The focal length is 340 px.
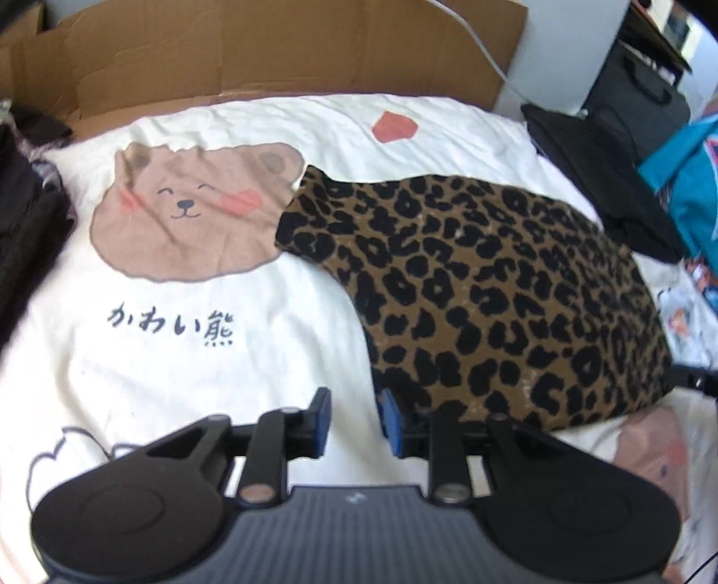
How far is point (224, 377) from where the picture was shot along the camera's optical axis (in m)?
0.186

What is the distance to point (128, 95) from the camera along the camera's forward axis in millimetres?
312

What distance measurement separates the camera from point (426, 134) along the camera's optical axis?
35.2cm

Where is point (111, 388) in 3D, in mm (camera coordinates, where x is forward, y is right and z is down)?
(167, -155, 45)

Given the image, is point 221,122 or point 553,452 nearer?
point 553,452

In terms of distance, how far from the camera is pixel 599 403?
19.0 cm

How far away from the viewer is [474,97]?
1.442 feet

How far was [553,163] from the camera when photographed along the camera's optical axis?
1.170 ft

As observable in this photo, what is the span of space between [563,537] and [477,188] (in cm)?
28.1

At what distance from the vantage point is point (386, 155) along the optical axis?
32.0 centimetres

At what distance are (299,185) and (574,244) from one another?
0.245 m

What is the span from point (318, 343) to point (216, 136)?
10.68 inches

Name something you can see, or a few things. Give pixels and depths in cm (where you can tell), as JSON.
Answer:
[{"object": "cream bedsheet", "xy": [189, 360], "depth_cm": 18.8}, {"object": "leopard-print garment", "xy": [494, 292]}]

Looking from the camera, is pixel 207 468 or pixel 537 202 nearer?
pixel 207 468

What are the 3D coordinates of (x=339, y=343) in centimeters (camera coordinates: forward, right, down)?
(20.8, -1.1, 1.6)

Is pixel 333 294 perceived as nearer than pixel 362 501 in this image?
No

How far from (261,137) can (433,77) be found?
301 millimetres

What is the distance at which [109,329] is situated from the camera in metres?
0.187
